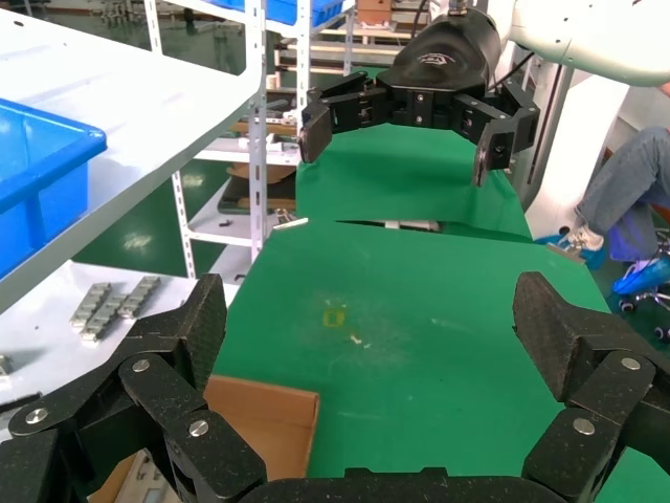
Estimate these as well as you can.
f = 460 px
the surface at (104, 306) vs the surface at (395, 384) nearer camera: The surface at (395, 384).
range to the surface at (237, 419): 53.3 centimetres.
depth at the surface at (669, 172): 177.7 centimetres.
